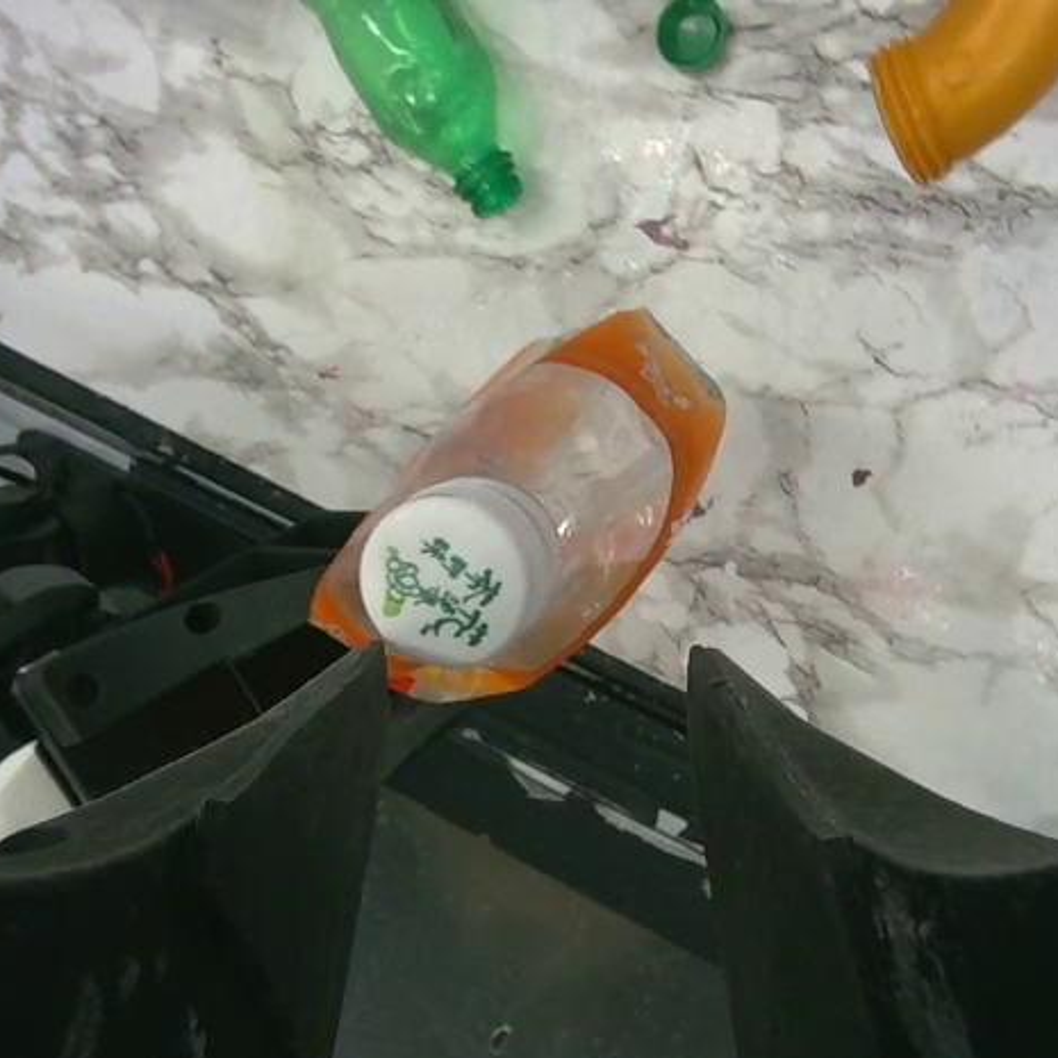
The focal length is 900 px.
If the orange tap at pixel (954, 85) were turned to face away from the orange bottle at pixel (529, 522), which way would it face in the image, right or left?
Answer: right
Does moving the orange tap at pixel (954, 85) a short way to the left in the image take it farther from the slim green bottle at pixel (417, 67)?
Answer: no
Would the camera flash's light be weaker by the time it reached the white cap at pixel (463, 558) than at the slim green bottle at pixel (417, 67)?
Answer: no
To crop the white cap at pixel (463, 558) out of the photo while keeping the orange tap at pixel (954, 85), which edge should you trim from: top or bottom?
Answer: bottom
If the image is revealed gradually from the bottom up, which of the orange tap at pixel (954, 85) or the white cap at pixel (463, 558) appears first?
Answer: the white cap
